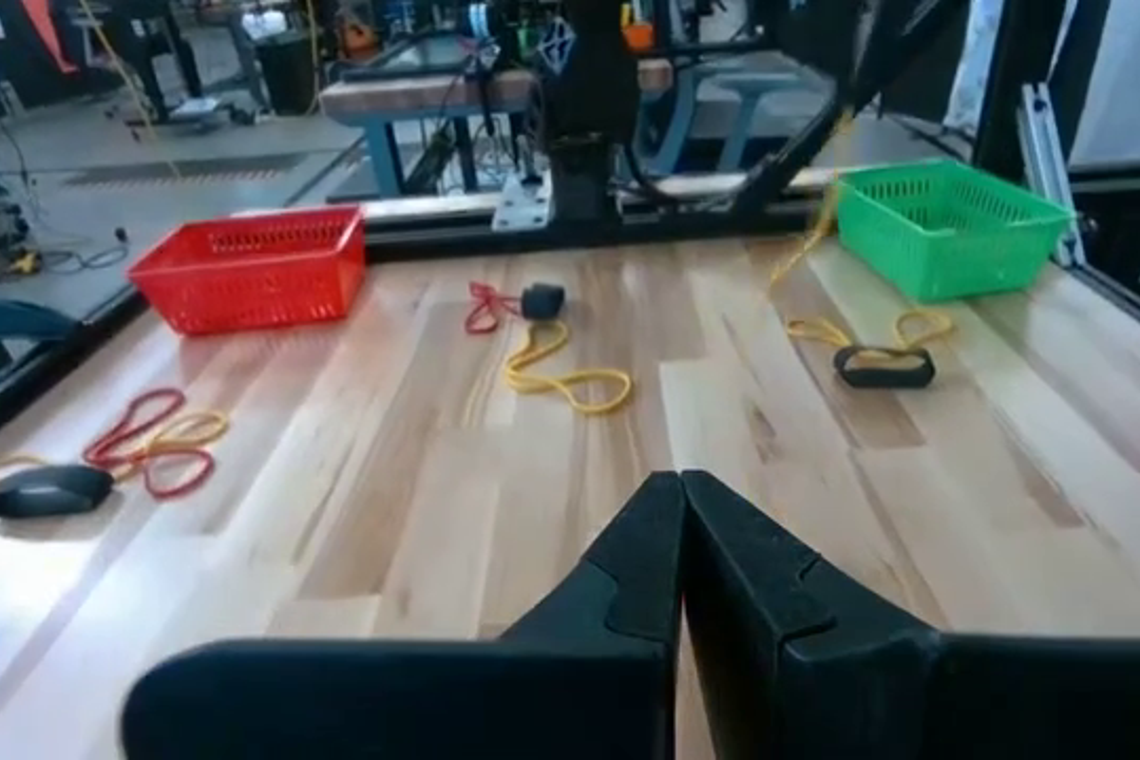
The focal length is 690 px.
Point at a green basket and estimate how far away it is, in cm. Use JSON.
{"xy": [948, 250], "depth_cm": 45.0}
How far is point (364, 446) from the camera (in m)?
0.382
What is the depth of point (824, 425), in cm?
37.1
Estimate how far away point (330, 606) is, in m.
0.287
